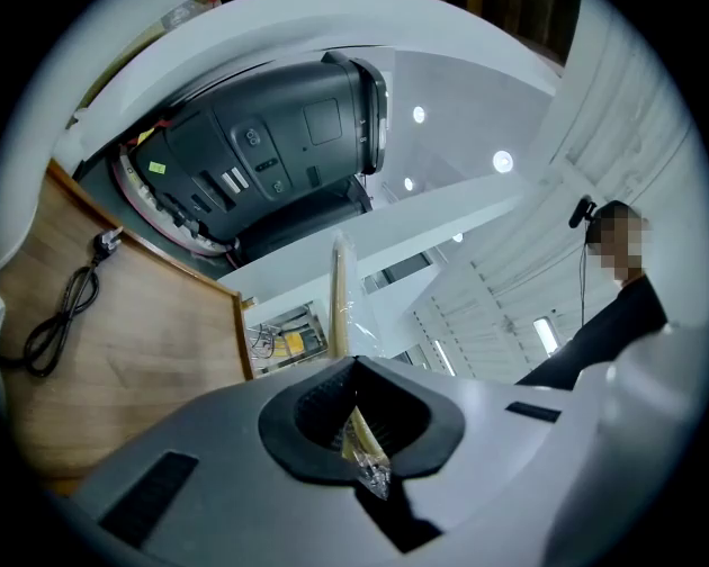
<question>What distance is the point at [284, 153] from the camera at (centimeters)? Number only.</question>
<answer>50.4</answer>
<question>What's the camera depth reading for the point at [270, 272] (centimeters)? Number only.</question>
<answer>73.8</answer>
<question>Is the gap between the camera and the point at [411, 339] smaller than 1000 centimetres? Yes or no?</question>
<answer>Yes.</answer>
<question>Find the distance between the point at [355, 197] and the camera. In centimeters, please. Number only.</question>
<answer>103.0</answer>
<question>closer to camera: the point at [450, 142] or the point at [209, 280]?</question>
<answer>point at [209, 280]</answer>
